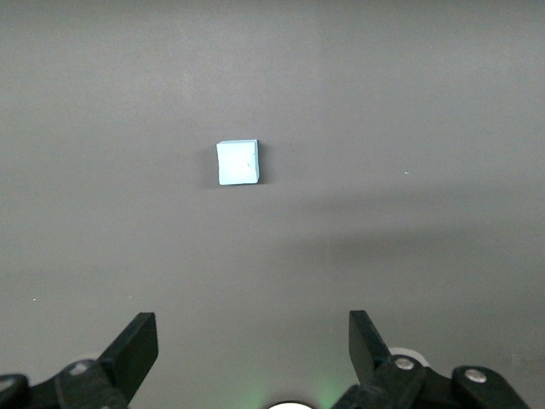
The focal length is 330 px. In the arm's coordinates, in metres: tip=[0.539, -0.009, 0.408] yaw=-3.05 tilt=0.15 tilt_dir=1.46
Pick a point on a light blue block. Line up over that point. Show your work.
Light blue block: at (237, 155)
Spot straight below the gripper: (276, 189)
Gap right in the image ≈ -0.057 m
Gap up in the image ≈ 0.062 m
Image right, in the arm's axes = (cos(yaw), sin(yaw)) = (cos(-3.05), sin(-3.05)) = (-0.996, -0.091)
Image up, in the arm's axes = (-sin(yaw), cos(yaw)) = (0.091, -0.996)
Move = gap right × image right + gap up × image up = -0.057 × (-0.996, -0.091) + 0.062 × (0.091, -0.996) = (0.062, -0.057) m
Target = tip + move = (0.539, -0.009) + (0.062, -0.057) = (0.601, -0.066) m
Length of the move = √(0.062² + (-0.057)²) = 0.084 m
Lined up to begin with (within 0.02 m)? 0.084 ≥ 0.02, so no
